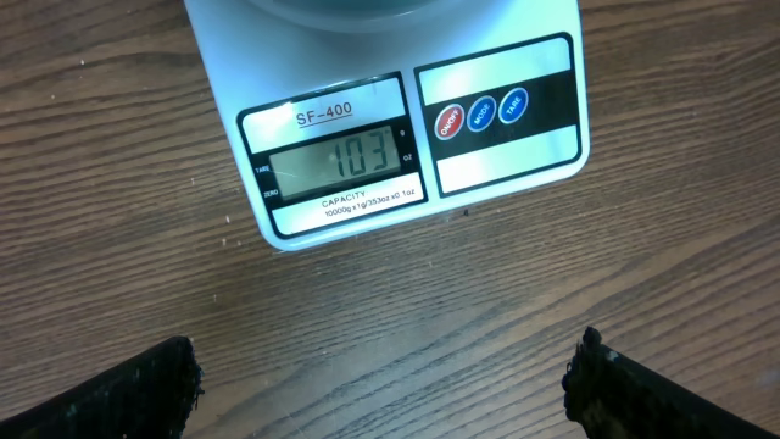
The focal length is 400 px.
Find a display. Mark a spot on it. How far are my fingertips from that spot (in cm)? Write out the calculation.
Where the fingertips would meet: pixel (388, 360), depth ≈ 9.5 cm
Display: pixel (356, 157), depth ≈ 16.6 cm
Forward = object depth - fingertip depth = 16.6 - 9.5 = 7.1 cm
Right of the fingertips ≈ -1.4 cm
Down from the fingertips ≈ -6.0 cm
Total distance = sqrt(forward^2 + right^2 + down^2) = sqrt(7.1^2 + (-1.4)^2 + (-6.0)^2) = 9.4 cm
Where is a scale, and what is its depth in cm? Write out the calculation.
Location: (402, 104)
Edge pixels: (224, 125), (588, 125)
Span in pixels = 588 - 224 = 364 px
Physical span ≈ 15.4 cm
Depth = focal length * physical span / span in pixels = 400 * 15.4 / 364 = 16.9 cm
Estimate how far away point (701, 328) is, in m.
0.218
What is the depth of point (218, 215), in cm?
18.2
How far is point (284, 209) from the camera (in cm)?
16.8
